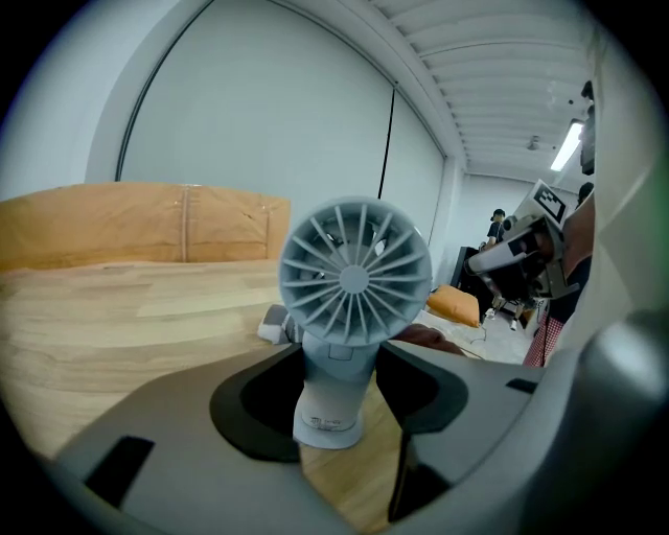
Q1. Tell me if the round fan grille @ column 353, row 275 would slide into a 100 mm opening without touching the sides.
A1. yes

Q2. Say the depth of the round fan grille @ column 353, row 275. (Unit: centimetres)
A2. 6.7

